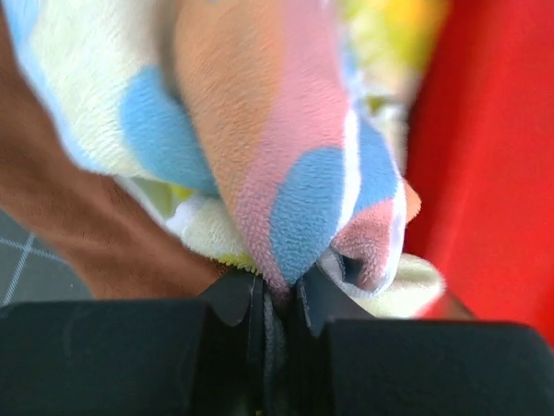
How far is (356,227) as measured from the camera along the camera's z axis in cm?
10.3

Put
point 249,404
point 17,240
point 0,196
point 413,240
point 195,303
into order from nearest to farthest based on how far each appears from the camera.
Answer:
point 195,303 < point 249,404 < point 0,196 < point 413,240 < point 17,240

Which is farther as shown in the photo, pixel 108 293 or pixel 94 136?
pixel 108 293

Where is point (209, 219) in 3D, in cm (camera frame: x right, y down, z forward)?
(-2.1, 0.3, 11.2)

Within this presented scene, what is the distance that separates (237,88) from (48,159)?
0.115 metres

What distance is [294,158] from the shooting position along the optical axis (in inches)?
3.75

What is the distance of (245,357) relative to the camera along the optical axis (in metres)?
0.068

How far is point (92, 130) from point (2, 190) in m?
0.091

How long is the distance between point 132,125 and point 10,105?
0.306 ft

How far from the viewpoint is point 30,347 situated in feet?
0.106

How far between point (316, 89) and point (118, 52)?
0.060 meters

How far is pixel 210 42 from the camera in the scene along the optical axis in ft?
0.344

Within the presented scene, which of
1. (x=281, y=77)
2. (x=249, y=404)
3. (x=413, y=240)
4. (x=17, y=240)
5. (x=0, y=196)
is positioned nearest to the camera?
(x=249, y=404)

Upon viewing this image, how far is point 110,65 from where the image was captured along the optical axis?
0.107m

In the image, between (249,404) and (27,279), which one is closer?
(249,404)

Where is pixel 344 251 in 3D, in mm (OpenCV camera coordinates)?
(20, 13, 105)

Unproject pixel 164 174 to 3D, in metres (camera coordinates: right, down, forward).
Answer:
(-0.035, -0.010, 0.113)

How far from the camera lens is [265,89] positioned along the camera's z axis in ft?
0.325

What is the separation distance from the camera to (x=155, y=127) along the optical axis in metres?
0.107

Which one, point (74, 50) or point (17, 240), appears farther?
point (17, 240)

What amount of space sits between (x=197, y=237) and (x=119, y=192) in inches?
2.83

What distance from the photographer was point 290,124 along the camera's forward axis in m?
0.097

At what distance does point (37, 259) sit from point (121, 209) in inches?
4.36
